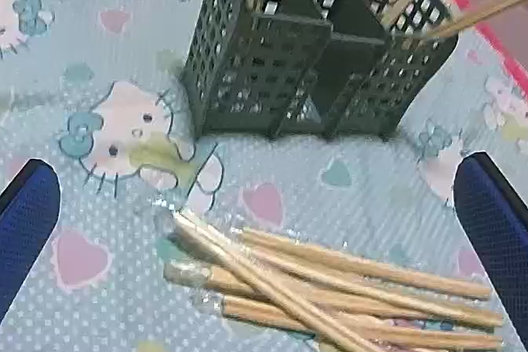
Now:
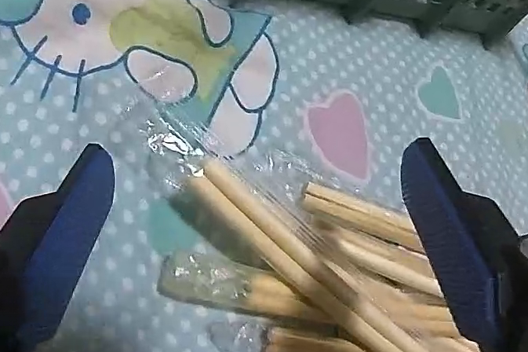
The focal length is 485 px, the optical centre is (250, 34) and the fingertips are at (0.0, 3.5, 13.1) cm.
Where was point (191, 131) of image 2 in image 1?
[176, 204]
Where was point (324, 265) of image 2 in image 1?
[255, 267]
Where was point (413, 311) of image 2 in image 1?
[316, 293]
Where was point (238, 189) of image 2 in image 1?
[205, 230]
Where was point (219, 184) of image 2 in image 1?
[194, 227]
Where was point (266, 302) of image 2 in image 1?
[221, 282]
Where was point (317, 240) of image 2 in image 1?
[250, 254]
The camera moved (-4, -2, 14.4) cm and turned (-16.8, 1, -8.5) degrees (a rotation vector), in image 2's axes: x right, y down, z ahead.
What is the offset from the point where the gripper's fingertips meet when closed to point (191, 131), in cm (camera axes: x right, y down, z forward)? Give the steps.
Same point in image 1: (176, 204)
Lens distortion: too large to triangulate
Depth ≈ 15.0 cm
Right of the camera = (x - centre x) × depth / focal length = (191 - 250) × 15.0 / 485 = -1.8 cm
Down from the camera = (y - centre y) × depth / focal length = (131 - 34) × 15.0 / 485 = 3.0 cm
From the fingertips = (right, down, depth) - fingertips = (-1.8, 3.0, 15.0) - (0.0, 3.5, 13.1) = (-1.8, -0.5, 1.9) cm
Between the fingers? no
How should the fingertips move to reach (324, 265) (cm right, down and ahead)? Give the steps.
Same point in image 1: (255, 267)
Lens distortion: large, but it mostly cancels out here
Corrected for the turn = (255, 267) rotated by (16.8, -1, 8.5) degrees = (225, 108)
Disparity in y = 108 - 265 = -157 px
Pixels from centre = 108 - 34 = 74 px
Depth = (focal length × move down - pixels from centre × move ahead) / disparity = (485 × (-2) - 74 × 14.4) / (-157) = (-970 - 1065.6) / (-157) = -2035.6 / (-157) = 13.0 cm
Right of the camera ≈ 2.2 cm
Down from the camera ≈ 6.8 cm
From the fingertips = (right, down, depth) - fingertips = (2.2, 6.8, 13.0) - (0.0, 3.5, 13.1) = (2.2, 3.3, -0.1) cm
Between the fingers? no
